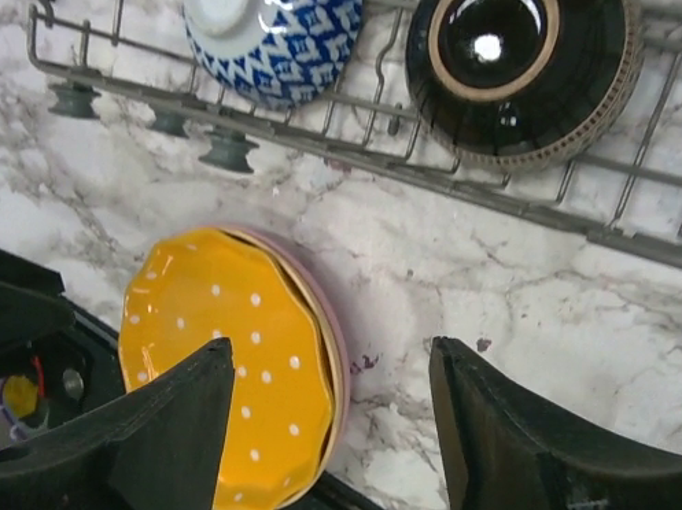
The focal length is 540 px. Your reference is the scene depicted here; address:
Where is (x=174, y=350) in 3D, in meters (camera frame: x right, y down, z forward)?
(-0.125, 0.072, 0.404)

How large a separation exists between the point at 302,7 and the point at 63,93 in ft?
0.501

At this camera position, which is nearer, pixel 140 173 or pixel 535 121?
pixel 535 121

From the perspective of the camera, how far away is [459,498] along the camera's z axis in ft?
0.360

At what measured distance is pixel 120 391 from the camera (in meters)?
0.486

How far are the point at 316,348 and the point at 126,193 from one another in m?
0.237

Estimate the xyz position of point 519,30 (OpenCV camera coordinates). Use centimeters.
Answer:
(7.1, -8.9, 21.4)

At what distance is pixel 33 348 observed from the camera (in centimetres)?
53.4

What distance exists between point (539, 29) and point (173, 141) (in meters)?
0.290

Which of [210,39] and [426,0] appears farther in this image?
[210,39]

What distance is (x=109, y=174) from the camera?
45.8 centimetres

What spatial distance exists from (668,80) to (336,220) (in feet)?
0.643

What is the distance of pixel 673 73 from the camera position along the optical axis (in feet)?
0.807

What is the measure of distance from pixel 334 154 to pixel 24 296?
197 mm

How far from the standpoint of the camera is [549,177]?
0.281 metres

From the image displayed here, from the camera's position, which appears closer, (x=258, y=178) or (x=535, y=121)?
(x=535, y=121)

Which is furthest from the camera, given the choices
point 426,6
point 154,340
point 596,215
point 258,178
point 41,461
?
point 154,340

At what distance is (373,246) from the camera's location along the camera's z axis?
340 millimetres

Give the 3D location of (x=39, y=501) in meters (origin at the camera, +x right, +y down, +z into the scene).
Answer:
(-0.032, 0.026, 0.057)

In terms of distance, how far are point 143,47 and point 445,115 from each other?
280 millimetres

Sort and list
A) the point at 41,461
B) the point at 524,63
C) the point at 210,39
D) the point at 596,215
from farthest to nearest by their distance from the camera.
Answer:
the point at 210,39, the point at 596,215, the point at 524,63, the point at 41,461

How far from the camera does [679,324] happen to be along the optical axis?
25.9cm

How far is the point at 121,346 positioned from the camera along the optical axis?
1.359 feet
